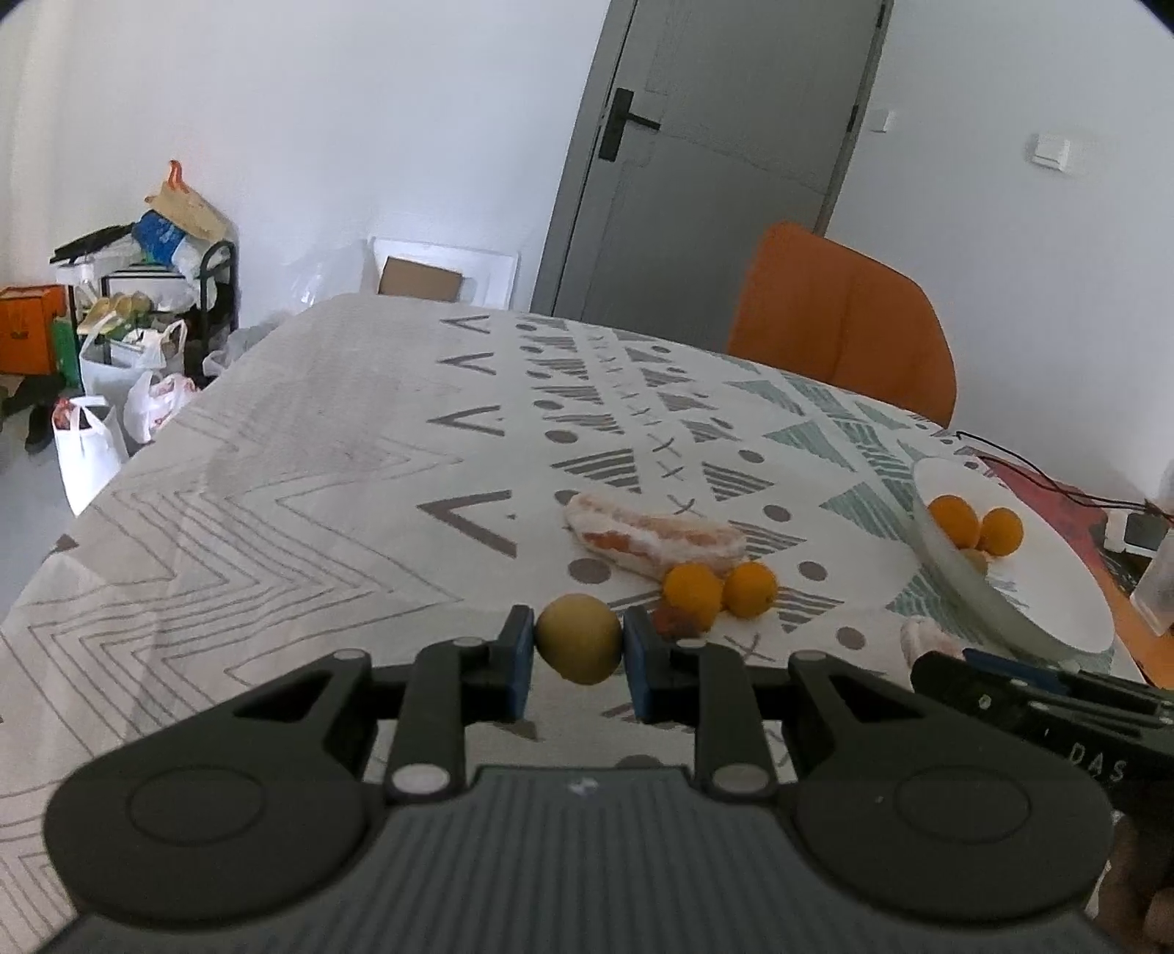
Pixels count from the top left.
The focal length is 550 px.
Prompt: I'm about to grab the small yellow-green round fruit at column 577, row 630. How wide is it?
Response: 0.024 m

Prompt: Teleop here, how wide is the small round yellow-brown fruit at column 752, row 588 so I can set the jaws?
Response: 0.025 m

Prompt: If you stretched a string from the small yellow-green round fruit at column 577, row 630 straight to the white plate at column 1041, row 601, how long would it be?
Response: 0.384 m

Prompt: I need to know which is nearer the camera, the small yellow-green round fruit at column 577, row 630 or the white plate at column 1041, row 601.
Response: the small yellow-green round fruit

